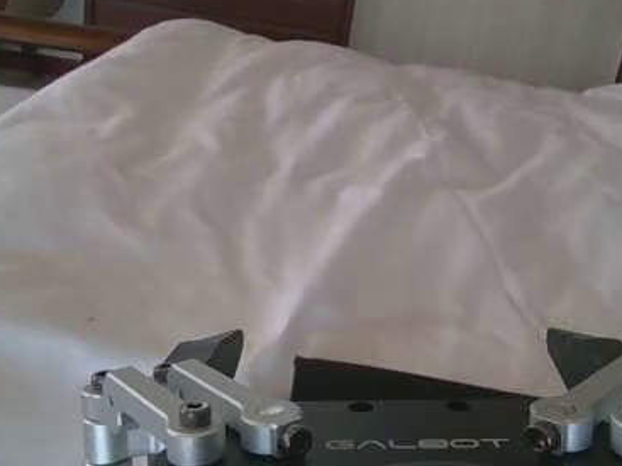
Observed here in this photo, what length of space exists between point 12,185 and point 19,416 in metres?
0.233

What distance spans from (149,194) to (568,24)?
3.409 metres

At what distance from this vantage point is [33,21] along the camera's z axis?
1497 mm

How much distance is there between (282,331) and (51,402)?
0.419 feet

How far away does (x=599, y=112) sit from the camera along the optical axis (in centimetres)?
125.8

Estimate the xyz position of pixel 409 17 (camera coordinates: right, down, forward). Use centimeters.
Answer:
(51.2, -111.9, 338.6)

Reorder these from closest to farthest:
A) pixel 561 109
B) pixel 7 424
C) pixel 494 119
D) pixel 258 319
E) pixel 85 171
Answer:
1. pixel 7 424
2. pixel 258 319
3. pixel 85 171
4. pixel 494 119
5. pixel 561 109

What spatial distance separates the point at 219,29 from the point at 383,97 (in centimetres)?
55.9

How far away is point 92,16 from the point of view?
288.1cm

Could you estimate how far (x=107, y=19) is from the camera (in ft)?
9.476

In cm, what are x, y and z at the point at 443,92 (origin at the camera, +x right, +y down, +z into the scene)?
(24.6, -26.2, 121.7)

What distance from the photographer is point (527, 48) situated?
11.378 ft

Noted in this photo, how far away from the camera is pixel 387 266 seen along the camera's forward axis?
516mm

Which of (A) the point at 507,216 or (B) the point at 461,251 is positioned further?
(A) the point at 507,216

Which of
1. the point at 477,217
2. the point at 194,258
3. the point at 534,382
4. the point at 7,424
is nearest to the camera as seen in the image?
the point at 7,424

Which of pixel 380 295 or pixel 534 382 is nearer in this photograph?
pixel 534 382

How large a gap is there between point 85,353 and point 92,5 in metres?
2.825

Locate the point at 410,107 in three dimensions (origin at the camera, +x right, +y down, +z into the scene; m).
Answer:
(0.156, -0.195, 1.021)

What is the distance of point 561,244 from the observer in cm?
60.9

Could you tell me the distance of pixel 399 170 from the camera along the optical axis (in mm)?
713

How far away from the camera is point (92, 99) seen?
756 millimetres

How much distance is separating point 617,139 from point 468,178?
50.5cm

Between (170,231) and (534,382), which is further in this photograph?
(170,231)
